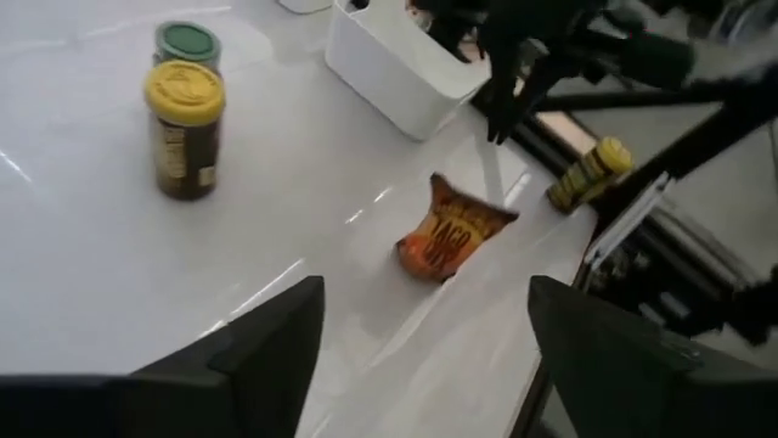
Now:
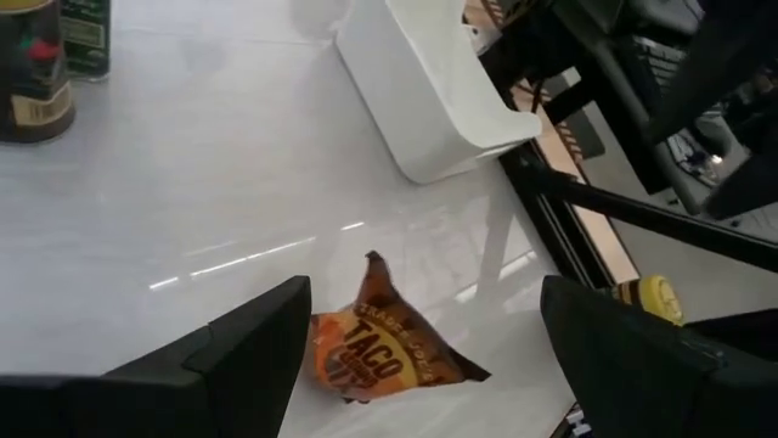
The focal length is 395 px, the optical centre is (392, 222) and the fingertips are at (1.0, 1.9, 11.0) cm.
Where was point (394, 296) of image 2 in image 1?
[453, 194]
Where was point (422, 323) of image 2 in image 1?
[473, 202]
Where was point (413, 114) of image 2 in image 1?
[403, 92]
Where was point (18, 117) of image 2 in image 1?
[203, 180]
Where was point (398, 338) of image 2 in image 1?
[463, 218]
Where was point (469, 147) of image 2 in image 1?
[451, 101]
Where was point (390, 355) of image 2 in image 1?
[462, 230]
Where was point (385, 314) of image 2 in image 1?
[451, 207]
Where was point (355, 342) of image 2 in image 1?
[439, 232]
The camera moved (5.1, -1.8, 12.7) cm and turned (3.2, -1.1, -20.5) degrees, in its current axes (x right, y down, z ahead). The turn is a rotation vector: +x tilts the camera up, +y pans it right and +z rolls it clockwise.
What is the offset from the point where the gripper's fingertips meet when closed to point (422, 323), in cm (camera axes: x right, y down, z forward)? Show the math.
Match in image 1: (473, 202)
Lens distortion: small
Without the rotation = (473, 202) rotated by (-3.2, 1.1, 20.5) degrees = (479, 255)
Disparity in y = 255 - 323 = -68 px
Pixels from centre = 255 - 222 = 33 px
Depth = (focal length × move down - pixels from centre × move ahead) / disparity = (395 × (-1.8) - 33 × 12.7) / (-68) = (-711 - 419.1) / (-68) = -1130.1 / (-68) = 16.6 cm
Right of the camera = (x - centre x) × depth / focal length = (422 - 392) × 16.6 / 395 = 1.3 cm
Down from the camera = (y - centre y) × depth / focal length = (323 - 222) × 16.6 / 395 = 4.2 cm
Offset = (right, down, depth) - fingertips = (1.3, 4.2, 16.6) - (1.0, 1.9, 11.0) = (0.3, 2.3, 5.6) cm
If I closed now, would that point be between the fingertips? no
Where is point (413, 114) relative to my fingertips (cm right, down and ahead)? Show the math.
Match in image 1: (403, 92)
Lens distortion: small
Without the rotation = (403, 92) rotated by (-3.2, 1.1, 20.5) degrees = (451, 129)
Disparity in x = 451 - 413 = 38 px
Pixels from centre = 451 - 392 = 59 px
Depth = (focal length × move right - pixels from centre × move ahead) / disparity = (395 × 5.1 - 59 × 12.7) / 38 = (2014.5 - 749.3) / 38 = 1265.2 / 38 = 33.3 cm
Right of the camera = (x - centre x) × depth / focal length = (413 - 392) × 33.3 / 395 = 1.8 cm
Down from the camera = (y - centre y) × depth / focal length = (114 - 222) × 33.3 / 395 = -9.1 cm
Offset = (right, down, depth) - fingertips = (1.8, -9.1, 33.3) - (1.0, 1.9, 11.0) = (0.8, -11.0, 22.3) cm
If I closed now, would that point be between the fingertips? no
